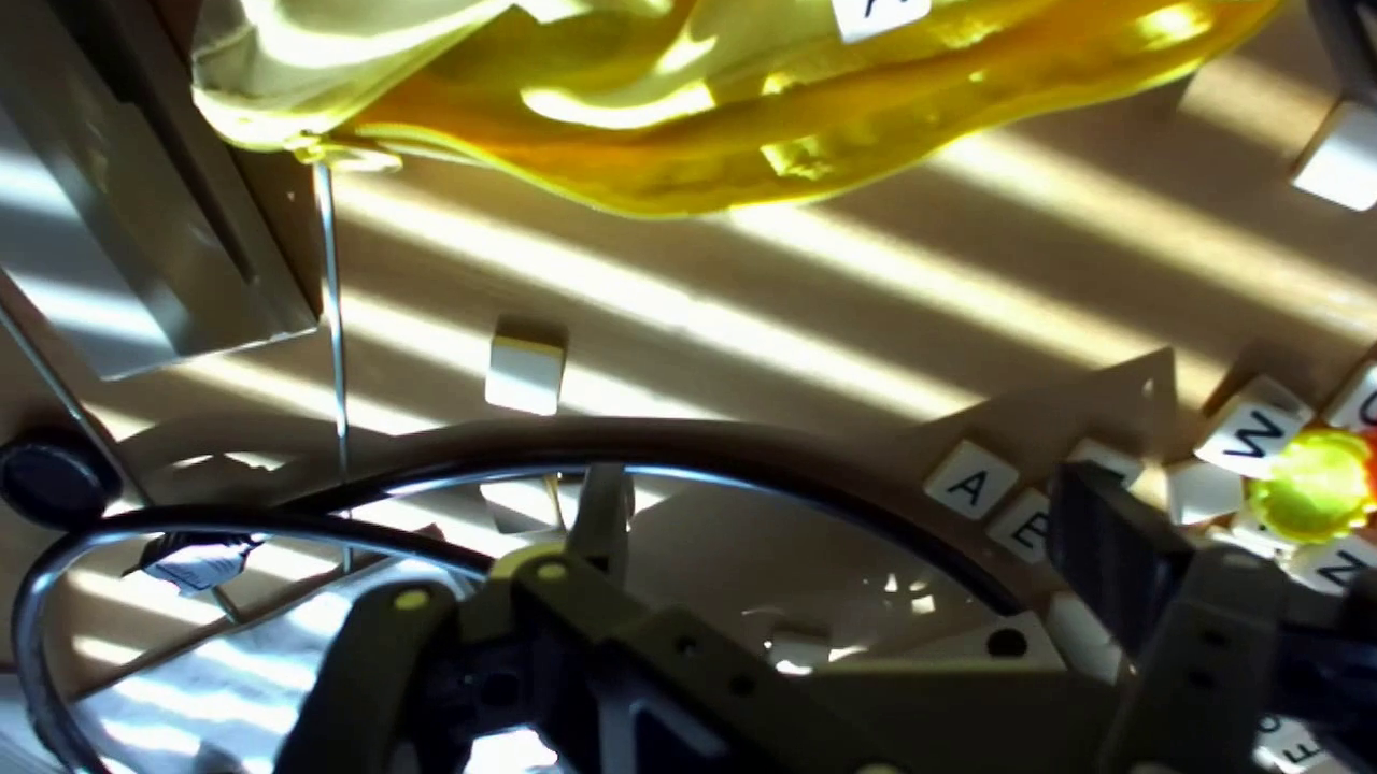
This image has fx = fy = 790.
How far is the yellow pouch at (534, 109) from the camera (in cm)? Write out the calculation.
Physical size ≈ 17.2 cm
Endpoints: (198, 109), (1068, 109)
Size in pixels = 1068 − 198 = 870 px
Distance = focal length × physical size ÷ size in pixels = 790 × 17.2 ÷ 870 = 15.6 cm
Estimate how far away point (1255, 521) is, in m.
0.22
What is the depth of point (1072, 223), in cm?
18.5
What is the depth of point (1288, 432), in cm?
20.2
